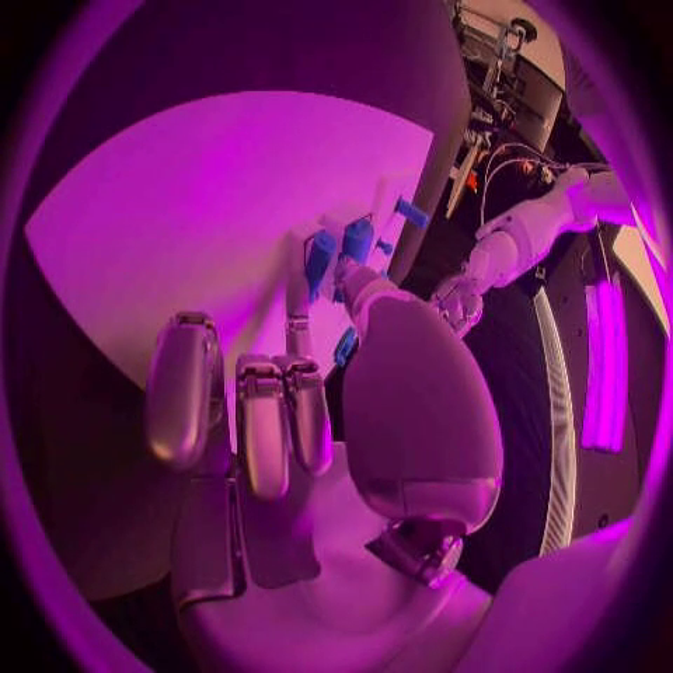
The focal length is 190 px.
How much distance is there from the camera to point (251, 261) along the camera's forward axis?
0.335 ft

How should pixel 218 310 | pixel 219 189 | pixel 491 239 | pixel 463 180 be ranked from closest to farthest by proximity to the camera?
1. pixel 219 189
2. pixel 218 310
3. pixel 491 239
4. pixel 463 180

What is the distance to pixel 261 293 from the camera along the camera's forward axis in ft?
0.403

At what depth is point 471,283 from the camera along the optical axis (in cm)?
32.8

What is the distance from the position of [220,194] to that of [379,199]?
0.168m

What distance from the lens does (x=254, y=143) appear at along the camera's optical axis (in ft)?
0.214

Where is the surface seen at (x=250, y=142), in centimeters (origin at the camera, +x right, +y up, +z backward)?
(-3.7, 7.0, -6.3)

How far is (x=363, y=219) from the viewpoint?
144mm

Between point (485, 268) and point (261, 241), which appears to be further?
point (485, 268)

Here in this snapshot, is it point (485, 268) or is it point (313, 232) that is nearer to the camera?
point (313, 232)

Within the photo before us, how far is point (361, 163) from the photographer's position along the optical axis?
130mm

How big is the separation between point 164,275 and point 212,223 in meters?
0.029

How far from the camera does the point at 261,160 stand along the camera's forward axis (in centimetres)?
7.3

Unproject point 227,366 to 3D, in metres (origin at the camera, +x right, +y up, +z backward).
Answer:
(-0.077, -0.018, -0.127)

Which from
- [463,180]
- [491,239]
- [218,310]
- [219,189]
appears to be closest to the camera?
[219,189]

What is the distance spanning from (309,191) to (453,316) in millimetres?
369

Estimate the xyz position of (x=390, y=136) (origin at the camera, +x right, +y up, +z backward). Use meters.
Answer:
(0.055, 0.152, -0.137)

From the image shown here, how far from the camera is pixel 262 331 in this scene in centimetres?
14.5

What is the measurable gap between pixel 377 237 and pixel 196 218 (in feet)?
0.680

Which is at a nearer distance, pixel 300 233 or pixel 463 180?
pixel 300 233

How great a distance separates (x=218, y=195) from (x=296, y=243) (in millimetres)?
58

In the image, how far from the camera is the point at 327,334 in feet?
0.906

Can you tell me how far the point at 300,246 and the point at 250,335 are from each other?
6.5 centimetres
